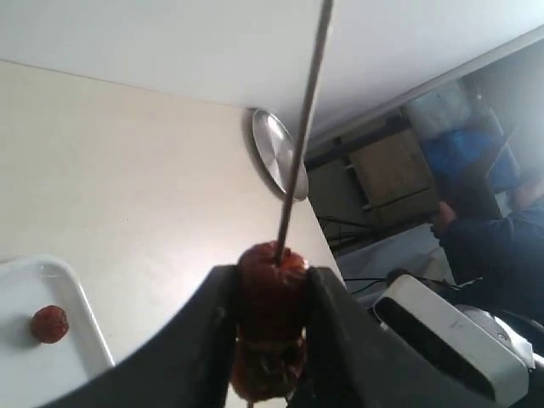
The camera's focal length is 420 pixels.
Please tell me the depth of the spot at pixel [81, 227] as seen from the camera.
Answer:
From the lens, the spot at pixel [81, 227] is about 37.0 centimetres away.
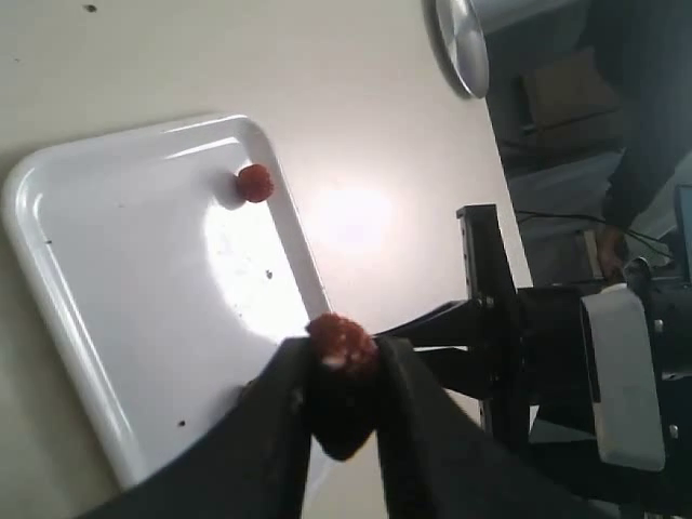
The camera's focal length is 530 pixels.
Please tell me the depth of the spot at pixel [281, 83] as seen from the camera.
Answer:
From the lens, the spot at pixel [281, 83] is about 43.0 centimetres away.
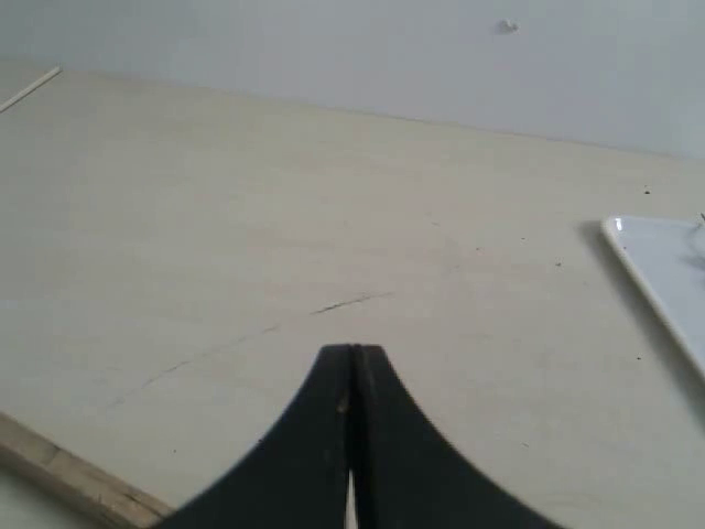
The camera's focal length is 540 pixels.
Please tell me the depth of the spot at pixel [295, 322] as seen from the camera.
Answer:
From the lens, the spot at pixel [295, 322] is about 36.7 centimetres away.
